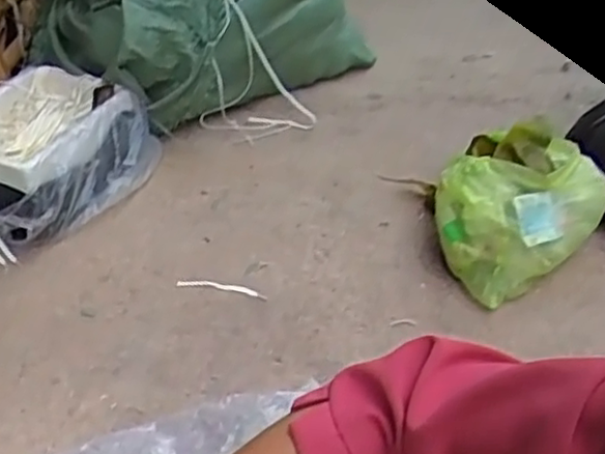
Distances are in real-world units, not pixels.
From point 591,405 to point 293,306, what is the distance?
0.90m

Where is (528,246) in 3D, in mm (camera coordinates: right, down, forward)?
(350, 30, 1147)

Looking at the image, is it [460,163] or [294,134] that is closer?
[460,163]

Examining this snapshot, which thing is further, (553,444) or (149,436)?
(149,436)

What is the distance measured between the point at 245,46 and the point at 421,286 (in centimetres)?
67.7

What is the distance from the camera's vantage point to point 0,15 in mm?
1559

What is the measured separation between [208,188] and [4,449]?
65.3 cm

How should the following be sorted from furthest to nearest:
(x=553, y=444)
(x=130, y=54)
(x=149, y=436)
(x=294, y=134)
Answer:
(x=294, y=134)
(x=130, y=54)
(x=149, y=436)
(x=553, y=444)

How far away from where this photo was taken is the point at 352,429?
0.41m

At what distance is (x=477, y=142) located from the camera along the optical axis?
1234mm

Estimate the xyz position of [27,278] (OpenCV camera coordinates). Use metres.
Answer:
(-0.482, 0.090, 1.305)

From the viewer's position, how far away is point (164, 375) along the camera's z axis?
44.16 inches

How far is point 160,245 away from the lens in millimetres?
1383

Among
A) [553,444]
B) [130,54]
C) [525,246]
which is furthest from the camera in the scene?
[130,54]

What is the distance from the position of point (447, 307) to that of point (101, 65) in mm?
850

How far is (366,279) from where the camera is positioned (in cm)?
127.7

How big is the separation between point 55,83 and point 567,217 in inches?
40.72

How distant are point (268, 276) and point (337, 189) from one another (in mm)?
273

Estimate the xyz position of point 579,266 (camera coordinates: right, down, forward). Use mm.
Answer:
(457, 66, 1223)

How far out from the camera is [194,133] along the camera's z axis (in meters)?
1.66

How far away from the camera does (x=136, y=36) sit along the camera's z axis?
1425 millimetres

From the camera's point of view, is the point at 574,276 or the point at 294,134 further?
the point at 294,134

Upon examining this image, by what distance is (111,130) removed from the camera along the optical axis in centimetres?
141.6
